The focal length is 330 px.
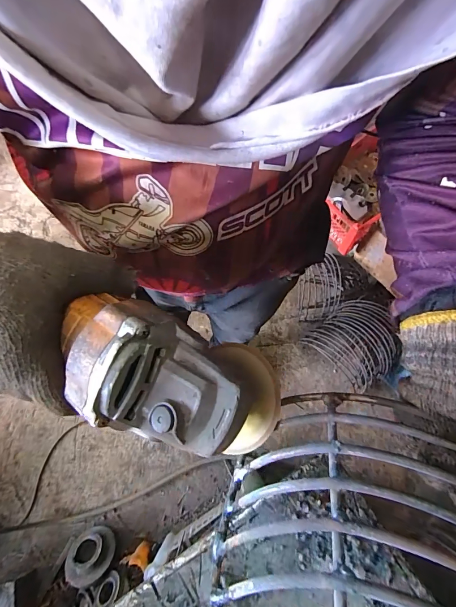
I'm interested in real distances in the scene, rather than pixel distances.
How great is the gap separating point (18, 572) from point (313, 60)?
1.287 m

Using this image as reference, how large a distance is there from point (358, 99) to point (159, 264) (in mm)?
183

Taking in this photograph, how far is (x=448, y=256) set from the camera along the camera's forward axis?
20.8 cm

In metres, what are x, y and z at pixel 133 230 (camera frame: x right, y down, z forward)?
(-0.070, -0.054, 0.244)

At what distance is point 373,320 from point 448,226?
0.935 meters

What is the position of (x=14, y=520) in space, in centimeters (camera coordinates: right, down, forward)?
(-62.9, 63.9, 96.8)

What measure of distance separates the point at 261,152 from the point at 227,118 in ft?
0.087

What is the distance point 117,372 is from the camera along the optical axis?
171 millimetres

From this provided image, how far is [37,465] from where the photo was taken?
3.379ft

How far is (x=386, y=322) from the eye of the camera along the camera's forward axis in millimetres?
1070

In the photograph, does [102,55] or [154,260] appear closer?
[102,55]

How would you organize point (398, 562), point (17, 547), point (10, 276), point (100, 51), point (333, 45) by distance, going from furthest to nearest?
point (17, 547)
point (398, 562)
point (10, 276)
point (100, 51)
point (333, 45)

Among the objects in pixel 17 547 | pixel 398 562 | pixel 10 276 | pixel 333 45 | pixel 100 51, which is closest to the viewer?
pixel 333 45

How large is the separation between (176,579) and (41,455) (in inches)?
41.52

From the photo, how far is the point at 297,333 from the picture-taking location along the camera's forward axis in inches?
47.06

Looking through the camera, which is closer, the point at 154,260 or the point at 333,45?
the point at 333,45

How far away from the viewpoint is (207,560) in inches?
8.31

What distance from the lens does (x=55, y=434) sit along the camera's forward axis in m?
1.071

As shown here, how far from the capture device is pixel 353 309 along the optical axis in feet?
3.646

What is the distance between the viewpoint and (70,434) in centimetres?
106.8

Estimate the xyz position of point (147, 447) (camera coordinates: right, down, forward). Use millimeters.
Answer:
(-257, 461, 1053)

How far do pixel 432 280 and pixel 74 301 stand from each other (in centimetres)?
22.5

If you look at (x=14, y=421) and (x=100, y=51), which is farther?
(x=14, y=421)
